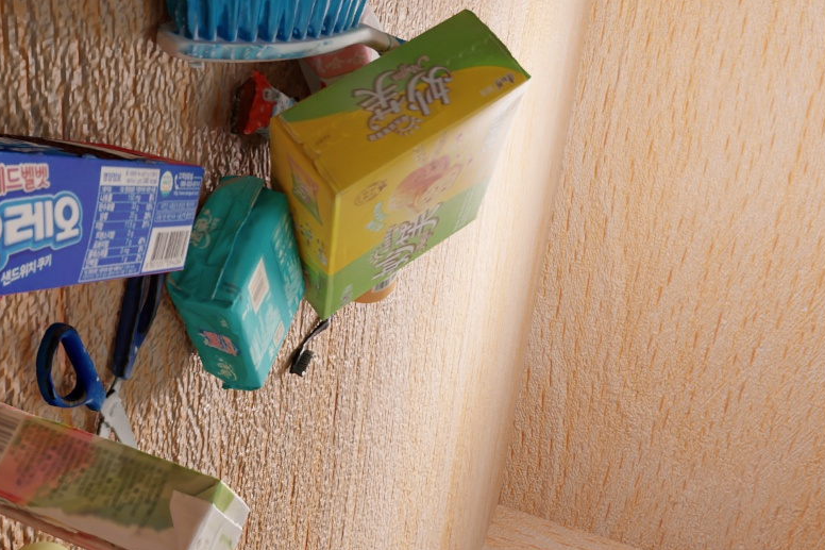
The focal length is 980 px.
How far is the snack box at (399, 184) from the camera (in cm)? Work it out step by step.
Edges: (292, 221), (529, 74)
True span ≈ 19.5 cm
Apparent span = sqrt((529 - 292)^2 + (221 - 74)^2) = 279 px
Depth = focal length * true span / apparent span = 980 * 19.5 / 279 = 68.5 cm
